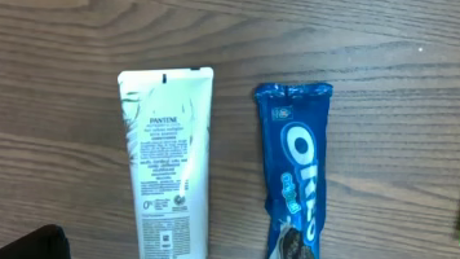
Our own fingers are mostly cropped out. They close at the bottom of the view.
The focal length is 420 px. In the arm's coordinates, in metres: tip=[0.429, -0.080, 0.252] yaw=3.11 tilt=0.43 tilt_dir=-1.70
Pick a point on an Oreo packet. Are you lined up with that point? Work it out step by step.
Oreo packet: pixel (292, 106)
Spot straight below the gripper: (270, 136)
Offset right in the image ≈ 0.017 m
Offset up in the image ≈ 0.024 m
Image right, in the arm's axes = (cos(yaw), sin(yaw)) = (cos(3.11), sin(3.11)) = (-1.000, 0.032)
Image up, in the arm's axes = (-sin(yaw), cos(yaw)) = (-0.032, -1.000)
Move = offset right · image right + offset up · image up = 0.017 · (-1.000, 0.032) + 0.024 · (-0.032, -1.000) = (-0.018, -0.023) m
Goal = tip + move = (0.429, -0.080) + (-0.018, -0.023) = (0.411, -0.103) m
Distance to move = √((-0.018)² + (-0.023)²) = 0.029 m
Lined up (within 0.02 m)? 0.029 ≥ 0.02, so no
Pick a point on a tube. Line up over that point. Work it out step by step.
Tube: pixel (167, 95)
Spot straight below the gripper: (270, 136)
Offset right in the image ≈ -0.083 m
Offset up in the image ≈ 0.030 m
Image right, in the arm's axes = (cos(yaw), sin(yaw)) = (cos(3.11), sin(3.11)) = (-1.000, 0.032)
Image up, in the arm's axes = (-sin(yaw), cos(yaw)) = (-0.032, -1.000)
Move = offset right · image right + offset up · image up = -0.083 · (-1.000, 0.032) + 0.030 · (-0.032, -1.000) = (0.082, -0.033) m
Goal = tip + move = (0.429, -0.080) + (0.082, -0.033) = (0.511, -0.113) m
Distance to move = √(0.082² + (-0.033)²) = 0.088 m
Lined up before the move (within 0.02 m)? 0.088 ≥ 0.02, so no
